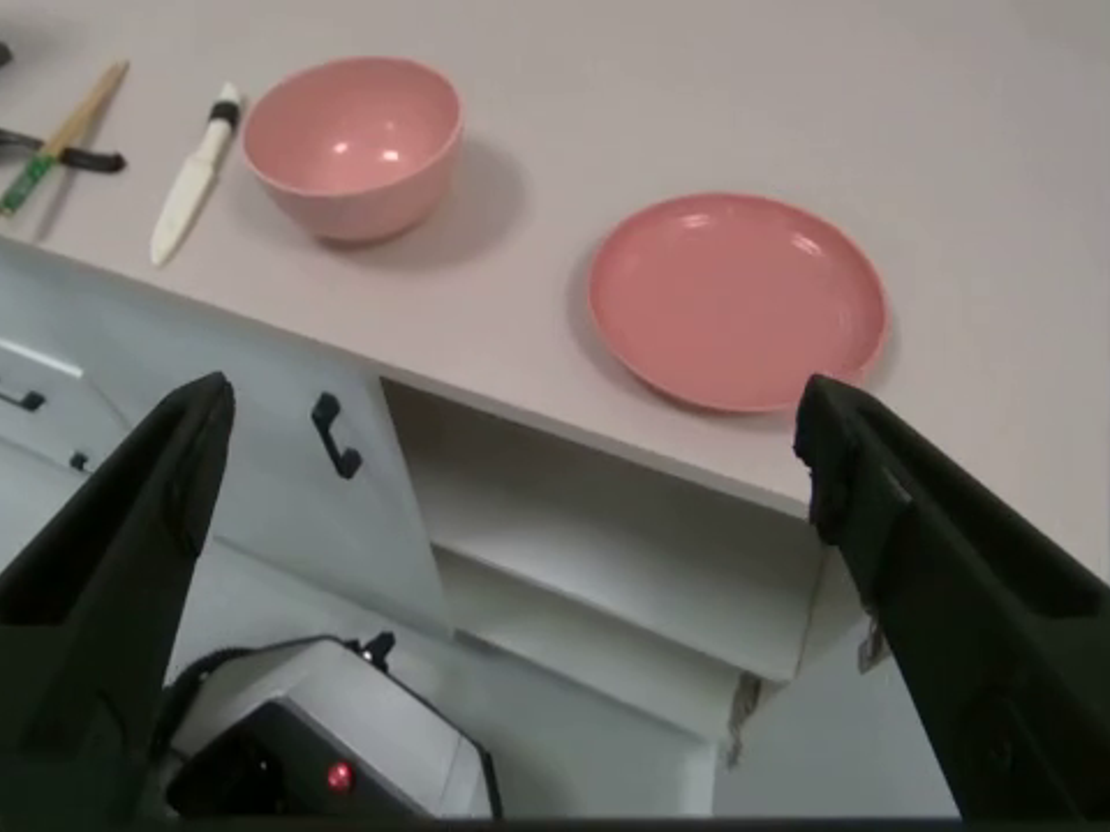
For my lab report, what is the width of the plate?
[1] 23 cm
[2] 16 cm
[3] 33 cm

[2] 16 cm

Find which of the white knife and the plate lies farther from the camera.
[1] the plate
[2] the white knife

[2] the white knife

distance from camera to the pink bowl @ (350, 137)?
[1] 15 cm
[2] 103 cm
[3] 54 cm
[4] 28 cm

[3] 54 cm

